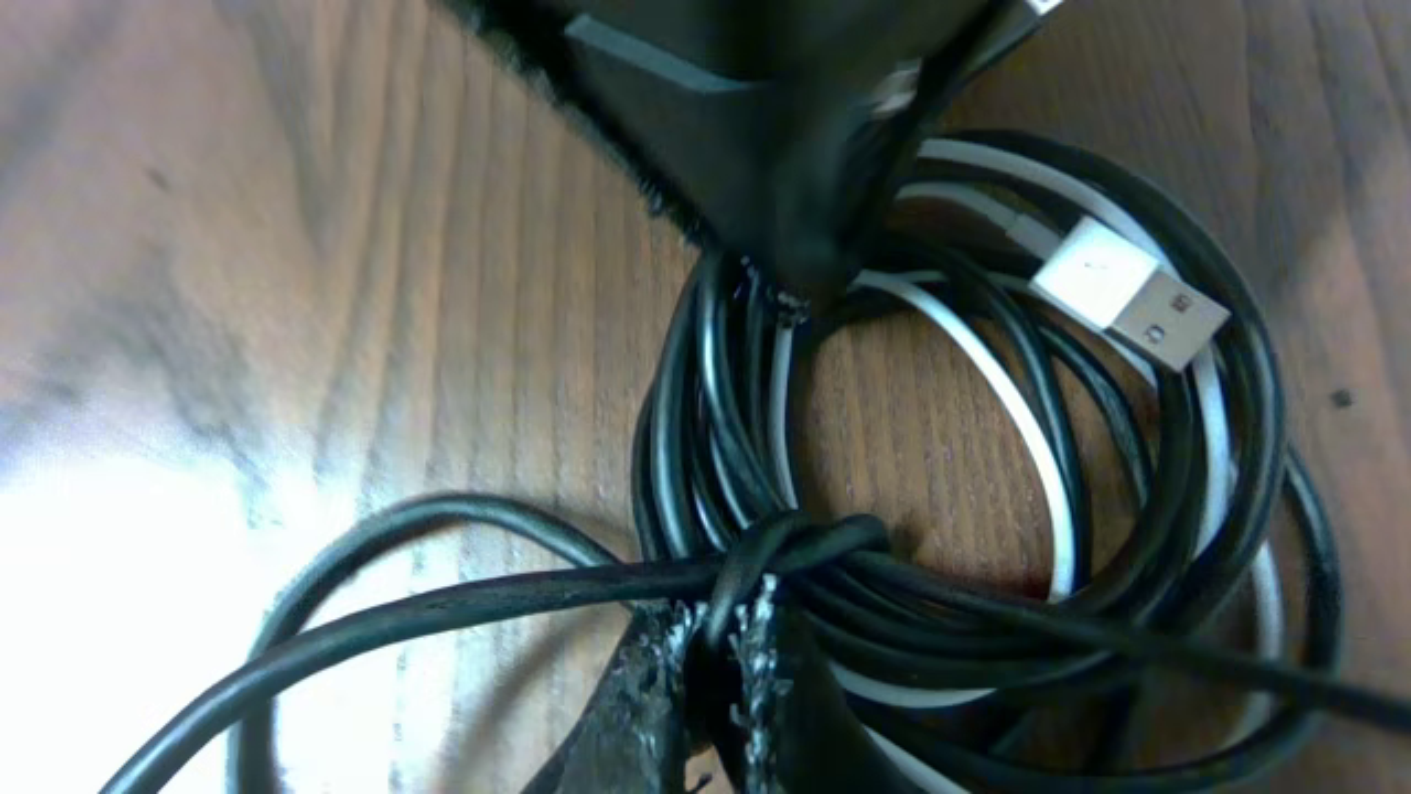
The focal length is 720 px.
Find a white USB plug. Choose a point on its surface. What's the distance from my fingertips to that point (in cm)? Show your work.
Where the fingertips would meet: pixel (697, 657), depth ≈ 9.5 cm
White USB plug: pixel (1099, 279), depth ≈ 10.9 cm
Forward = object depth − fingertip depth = 10.9 − 9.5 = 1.4 cm
Right of the fingertips ≈ 6.1 cm
Down from the fingertips ≈ -5.2 cm
Total distance = √(forward² + right² + down²) = √(1.4² + 6.1² + (-5.2)²) = 8.1 cm
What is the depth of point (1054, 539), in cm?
12.4
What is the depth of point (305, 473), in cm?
12.7
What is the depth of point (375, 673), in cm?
11.8
